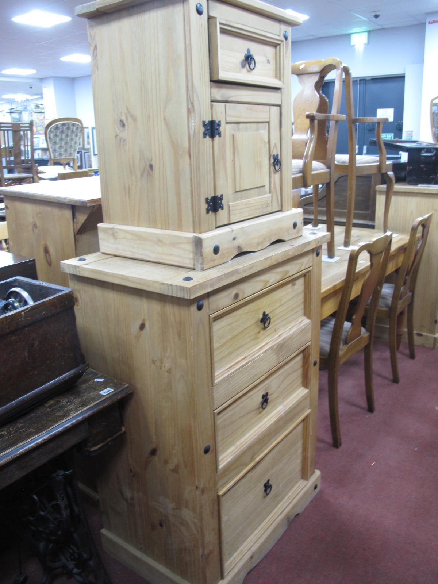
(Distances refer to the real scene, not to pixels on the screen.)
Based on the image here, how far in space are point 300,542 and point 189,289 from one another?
3.38 feet

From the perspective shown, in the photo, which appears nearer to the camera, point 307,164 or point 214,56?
point 214,56

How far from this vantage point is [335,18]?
691cm

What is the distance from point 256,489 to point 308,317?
1.74 feet

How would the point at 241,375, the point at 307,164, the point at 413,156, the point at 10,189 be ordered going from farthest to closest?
the point at 413,156 → the point at 307,164 → the point at 10,189 → the point at 241,375

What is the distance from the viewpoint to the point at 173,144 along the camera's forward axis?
1.06 m

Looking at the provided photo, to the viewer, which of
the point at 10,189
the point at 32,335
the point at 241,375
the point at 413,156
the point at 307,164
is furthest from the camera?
the point at 413,156

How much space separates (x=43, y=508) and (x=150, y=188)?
82 centimetres

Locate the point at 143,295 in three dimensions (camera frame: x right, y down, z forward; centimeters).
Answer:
(-17, 1, 111)

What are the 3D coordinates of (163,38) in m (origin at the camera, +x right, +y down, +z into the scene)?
(-0.11, -0.53, 1.02)

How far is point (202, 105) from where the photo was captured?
3.42 ft

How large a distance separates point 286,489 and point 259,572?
26 centimetres

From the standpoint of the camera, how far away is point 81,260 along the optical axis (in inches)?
49.0

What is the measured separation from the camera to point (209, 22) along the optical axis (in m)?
1.03

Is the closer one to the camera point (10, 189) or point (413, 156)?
point (10, 189)

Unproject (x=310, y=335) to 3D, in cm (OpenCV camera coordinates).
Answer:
(29, 14, 155)

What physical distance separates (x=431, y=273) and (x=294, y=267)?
1808 millimetres

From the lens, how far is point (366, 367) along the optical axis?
225cm

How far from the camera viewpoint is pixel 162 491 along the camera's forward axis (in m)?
1.25

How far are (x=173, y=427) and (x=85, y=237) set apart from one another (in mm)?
685

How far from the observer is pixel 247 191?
1.22m

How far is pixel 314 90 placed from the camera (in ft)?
7.60
